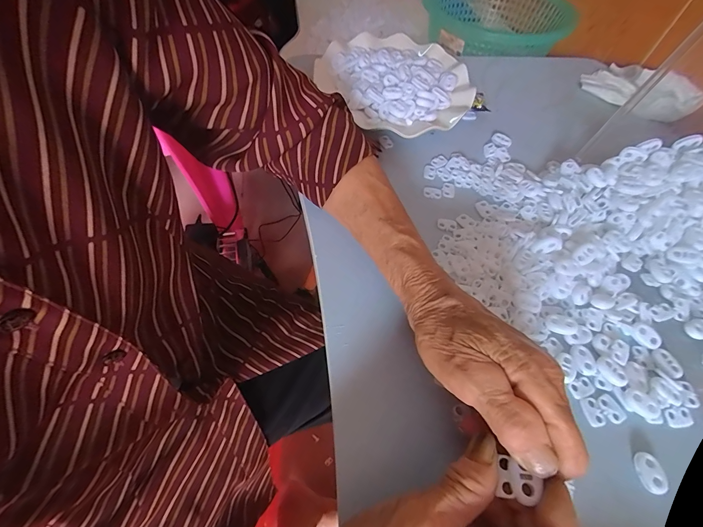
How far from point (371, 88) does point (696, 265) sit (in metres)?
0.346

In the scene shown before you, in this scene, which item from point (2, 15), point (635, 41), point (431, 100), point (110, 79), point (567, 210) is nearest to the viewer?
point (2, 15)

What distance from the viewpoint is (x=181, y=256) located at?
27.2 centimetres

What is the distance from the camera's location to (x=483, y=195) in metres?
0.332

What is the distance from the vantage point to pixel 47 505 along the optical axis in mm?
251

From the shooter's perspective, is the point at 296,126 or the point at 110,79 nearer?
the point at 110,79

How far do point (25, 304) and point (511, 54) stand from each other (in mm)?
609

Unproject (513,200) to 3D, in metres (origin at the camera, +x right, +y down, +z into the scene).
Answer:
(0.158, -0.061, 0.322)

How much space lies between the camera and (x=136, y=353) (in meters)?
0.239

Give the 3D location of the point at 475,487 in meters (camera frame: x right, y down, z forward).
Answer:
(0.057, 0.102, 0.151)

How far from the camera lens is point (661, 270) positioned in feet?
0.906

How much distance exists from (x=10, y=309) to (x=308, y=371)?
1.070ft

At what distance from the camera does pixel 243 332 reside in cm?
37.3

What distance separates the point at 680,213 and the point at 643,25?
1.516 ft

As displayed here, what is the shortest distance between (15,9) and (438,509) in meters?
0.272

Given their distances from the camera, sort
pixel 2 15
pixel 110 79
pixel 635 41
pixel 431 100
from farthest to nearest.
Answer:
pixel 635 41 > pixel 431 100 > pixel 110 79 > pixel 2 15

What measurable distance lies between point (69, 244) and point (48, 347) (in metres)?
0.060

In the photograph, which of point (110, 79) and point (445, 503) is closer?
point (445, 503)

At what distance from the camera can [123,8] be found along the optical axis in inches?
6.35

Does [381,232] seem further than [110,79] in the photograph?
Yes

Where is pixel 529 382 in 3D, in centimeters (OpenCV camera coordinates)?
(8.7, 5.8, 16.1)

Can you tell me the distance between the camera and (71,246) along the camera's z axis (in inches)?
7.09

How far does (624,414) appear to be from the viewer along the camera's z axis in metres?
0.227
